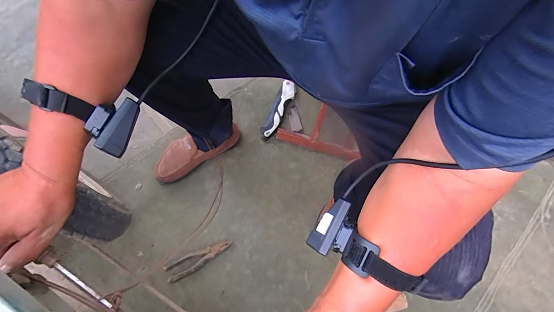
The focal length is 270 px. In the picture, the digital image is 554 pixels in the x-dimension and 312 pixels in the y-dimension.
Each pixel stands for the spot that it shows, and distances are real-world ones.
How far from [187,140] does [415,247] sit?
0.612m

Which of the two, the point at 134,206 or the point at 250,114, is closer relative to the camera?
the point at 134,206

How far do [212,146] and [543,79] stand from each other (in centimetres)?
56.2

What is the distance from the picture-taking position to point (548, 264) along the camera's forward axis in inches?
30.32

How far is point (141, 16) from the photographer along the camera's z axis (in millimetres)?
310

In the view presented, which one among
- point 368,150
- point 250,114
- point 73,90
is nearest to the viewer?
point 73,90

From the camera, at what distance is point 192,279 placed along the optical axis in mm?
655

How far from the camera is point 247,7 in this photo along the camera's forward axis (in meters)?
0.247

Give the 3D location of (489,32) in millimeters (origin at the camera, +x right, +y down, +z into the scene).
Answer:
(129, -75, 167)

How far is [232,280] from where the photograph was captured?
67.0cm

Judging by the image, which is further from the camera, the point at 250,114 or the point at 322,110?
the point at 250,114

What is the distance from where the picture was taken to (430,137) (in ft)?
0.846

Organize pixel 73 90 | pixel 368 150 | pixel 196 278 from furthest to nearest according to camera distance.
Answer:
pixel 196 278, pixel 368 150, pixel 73 90

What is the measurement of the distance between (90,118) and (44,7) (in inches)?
4.40

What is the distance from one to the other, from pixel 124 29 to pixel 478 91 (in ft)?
1.114

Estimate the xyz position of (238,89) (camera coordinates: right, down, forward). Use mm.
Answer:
(-123, -212, 885)

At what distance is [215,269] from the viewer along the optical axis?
674 millimetres

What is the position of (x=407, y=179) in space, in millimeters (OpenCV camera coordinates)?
(129, 23, 273)

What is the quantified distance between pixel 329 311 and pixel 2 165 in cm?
43.3

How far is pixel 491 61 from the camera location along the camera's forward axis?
0.175m

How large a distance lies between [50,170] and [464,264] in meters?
0.475

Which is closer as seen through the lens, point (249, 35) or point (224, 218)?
point (249, 35)

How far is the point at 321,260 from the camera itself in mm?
700
